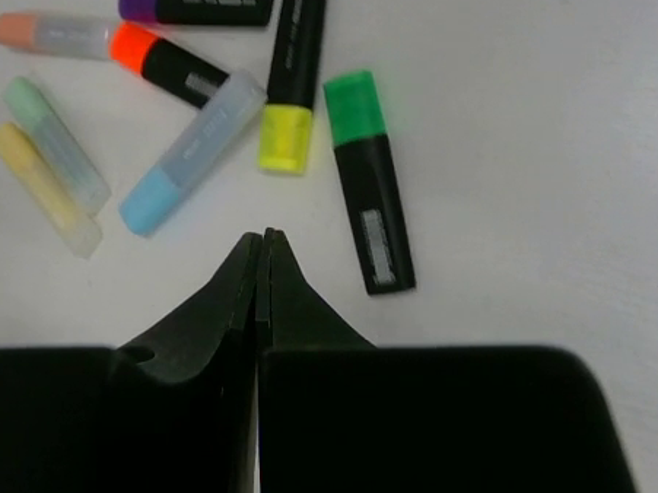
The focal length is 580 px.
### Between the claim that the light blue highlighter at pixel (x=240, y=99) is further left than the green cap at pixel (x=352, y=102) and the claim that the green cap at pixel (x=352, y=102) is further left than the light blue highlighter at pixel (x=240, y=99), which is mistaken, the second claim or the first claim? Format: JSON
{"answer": "the second claim"}

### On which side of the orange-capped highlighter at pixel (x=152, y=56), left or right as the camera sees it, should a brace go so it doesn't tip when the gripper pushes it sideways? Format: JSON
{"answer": "left"}

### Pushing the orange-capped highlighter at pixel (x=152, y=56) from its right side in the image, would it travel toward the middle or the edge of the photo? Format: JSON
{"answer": "the edge"}

